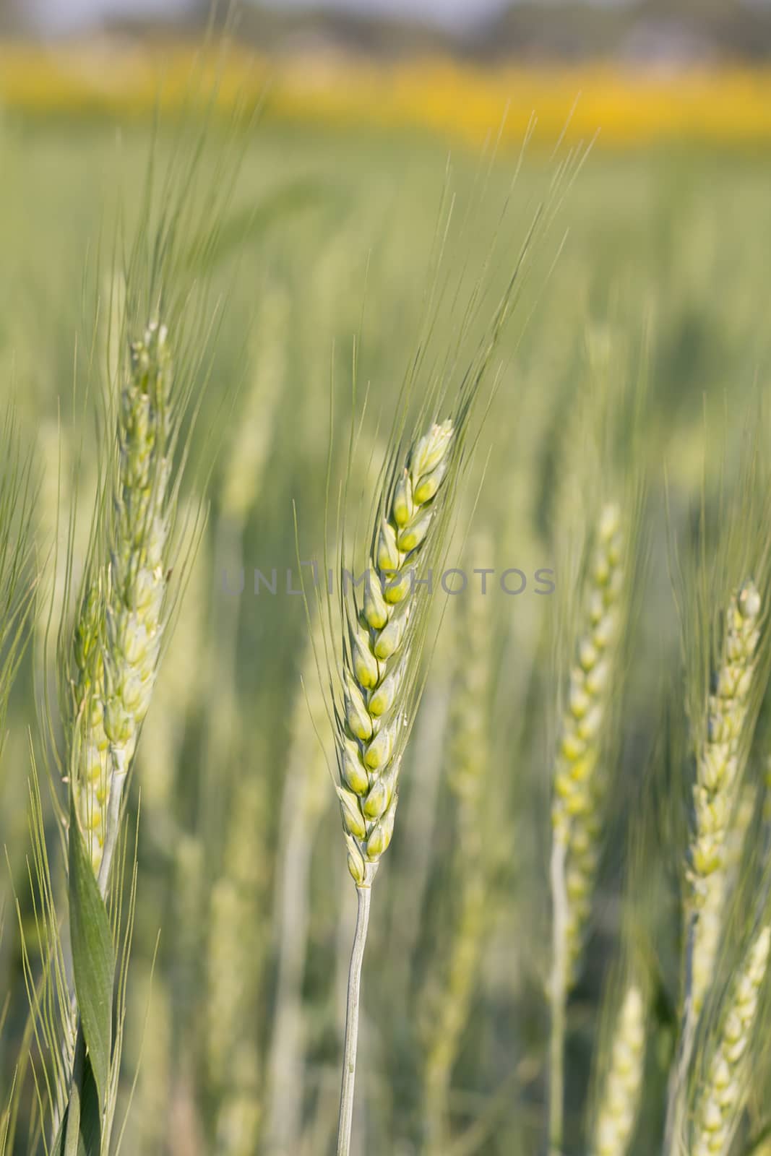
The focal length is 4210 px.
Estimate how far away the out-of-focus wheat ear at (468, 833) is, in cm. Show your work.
Edges: (483, 575), (436, 1155)
Physical size ≈ 14.9 cm
Size in pixels = √((483 - 436)² + (1155 - 575)²) = 582 px
Distance = focal length · physical size / size in pixels = 4210 · 14.9 / 582 = 107.8 cm
